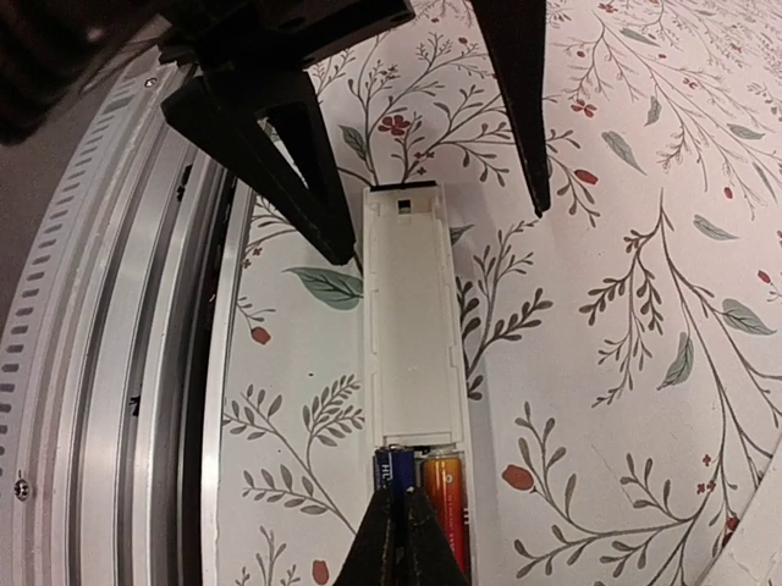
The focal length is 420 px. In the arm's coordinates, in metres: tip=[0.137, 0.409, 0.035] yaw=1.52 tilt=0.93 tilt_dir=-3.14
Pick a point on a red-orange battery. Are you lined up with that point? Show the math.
Red-orange battery: pixel (444, 487)
Spot straight below the gripper: (406, 501)
Gap right in the image ≈ 0.012 m
Gap up in the image ≈ 0.004 m
Image right, in the arm's axes = (cos(yaw), sin(yaw)) = (cos(1.52), sin(1.52)) = (0.051, 0.999)
Image up, in the arm's axes = (-sin(yaw), cos(yaw)) = (-0.999, 0.051)
Move = gap right · image right + gap up · image up = 0.012 · (0.051, 0.999) + 0.004 · (-0.999, 0.051) = (-0.003, 0.012) m
Target = tip + move = (0.137, 0.409) + (-0.003, 0.012) = (0.134, 0.421) m
Distance to move = √((-0.003)² + 0.012²) = 0.012 m
Lined up (within 0.02 m)? 0.012 < 0.02, so yes
